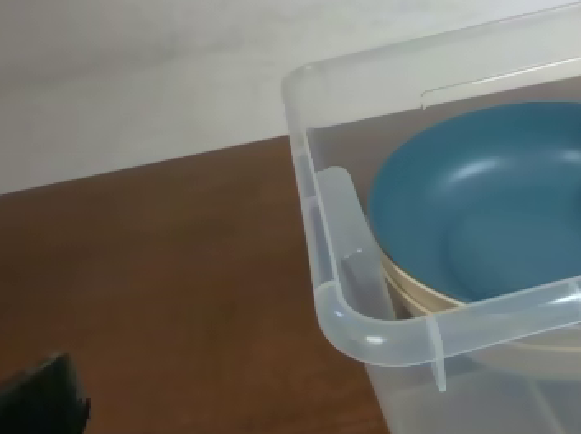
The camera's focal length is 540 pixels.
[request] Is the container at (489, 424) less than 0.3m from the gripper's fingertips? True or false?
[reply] True.
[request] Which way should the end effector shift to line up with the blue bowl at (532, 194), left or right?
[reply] right
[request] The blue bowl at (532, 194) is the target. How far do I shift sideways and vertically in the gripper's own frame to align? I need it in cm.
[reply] right by 13.2 and down by 9.4
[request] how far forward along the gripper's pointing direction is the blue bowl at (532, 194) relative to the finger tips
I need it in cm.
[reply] 26.2
